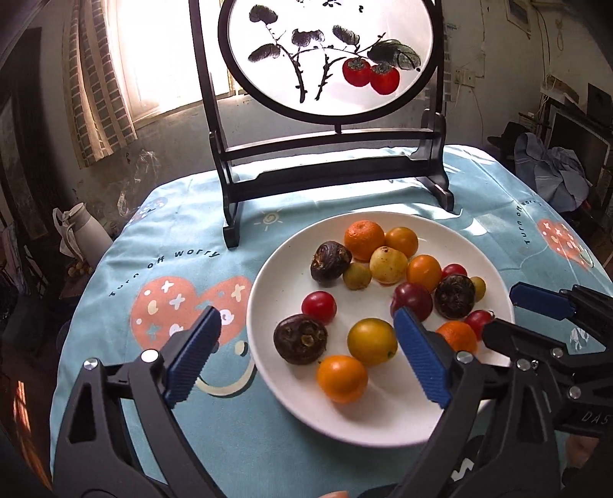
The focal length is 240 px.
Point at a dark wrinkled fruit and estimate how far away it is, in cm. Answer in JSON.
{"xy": [301, 338], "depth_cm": 17.4}
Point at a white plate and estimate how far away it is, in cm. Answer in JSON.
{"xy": [394, 414], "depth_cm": 13.6}
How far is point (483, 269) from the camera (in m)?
0.204
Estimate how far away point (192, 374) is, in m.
0.074
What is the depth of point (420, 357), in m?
0.081
